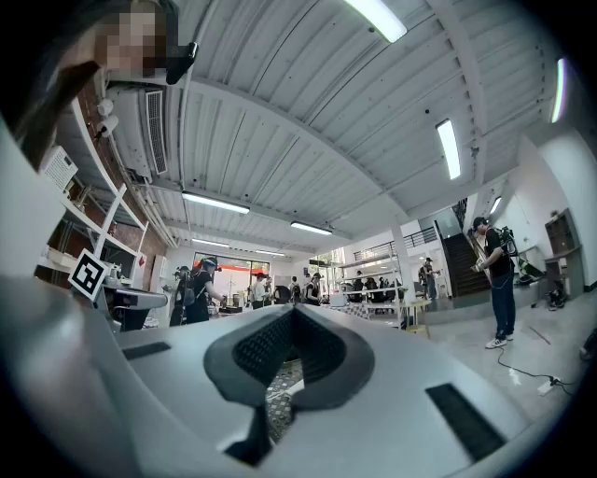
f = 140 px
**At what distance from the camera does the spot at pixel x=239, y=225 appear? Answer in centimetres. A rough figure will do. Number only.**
381

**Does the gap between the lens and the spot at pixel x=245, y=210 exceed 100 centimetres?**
Yes

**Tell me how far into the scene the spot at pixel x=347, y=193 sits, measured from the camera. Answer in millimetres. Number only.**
2658

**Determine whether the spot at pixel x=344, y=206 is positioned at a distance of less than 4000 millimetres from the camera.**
Yes

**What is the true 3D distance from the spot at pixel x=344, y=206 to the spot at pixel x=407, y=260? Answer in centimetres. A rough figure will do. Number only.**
213

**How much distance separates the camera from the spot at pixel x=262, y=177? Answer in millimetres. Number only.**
2266

